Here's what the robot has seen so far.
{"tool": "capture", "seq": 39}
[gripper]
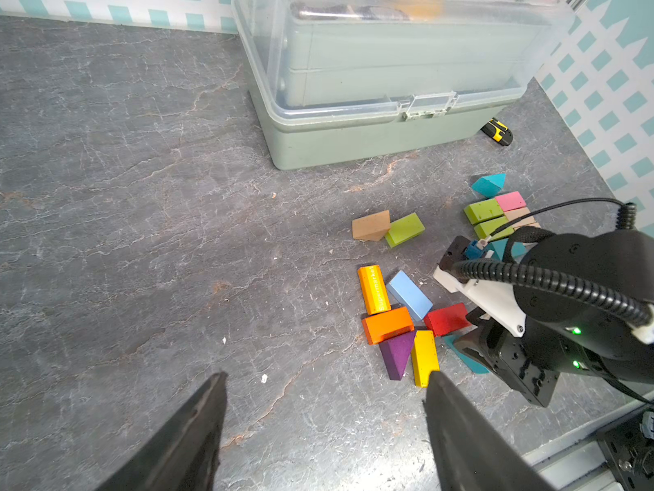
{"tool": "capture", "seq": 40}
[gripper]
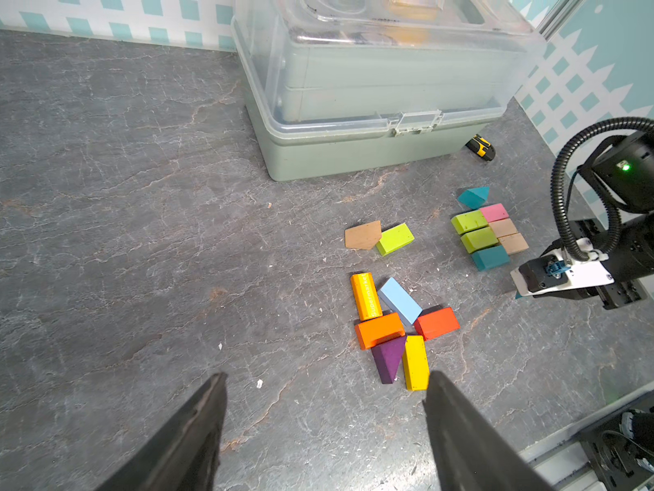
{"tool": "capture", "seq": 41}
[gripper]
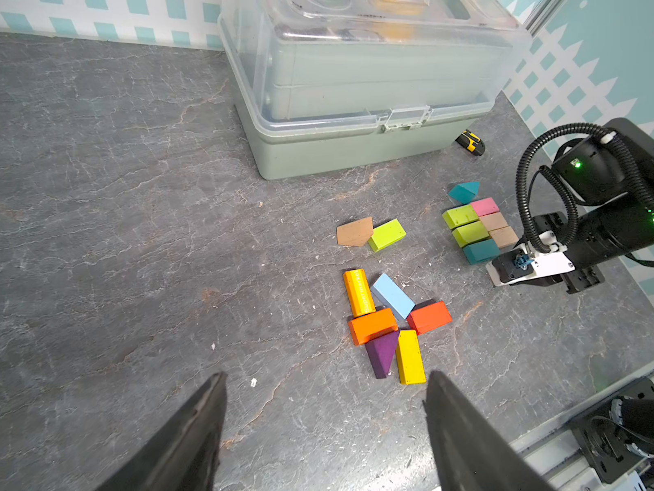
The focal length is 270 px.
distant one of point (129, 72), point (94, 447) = Point (129, 72).
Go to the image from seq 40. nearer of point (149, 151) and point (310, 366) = Point (310, 366).
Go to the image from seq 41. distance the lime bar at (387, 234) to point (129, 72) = 0.489 metres.
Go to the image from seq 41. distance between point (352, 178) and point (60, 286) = 0.409 metres.
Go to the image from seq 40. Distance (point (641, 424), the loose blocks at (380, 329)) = 0.376 metres.
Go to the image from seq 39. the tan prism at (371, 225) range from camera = 0.387 metres.
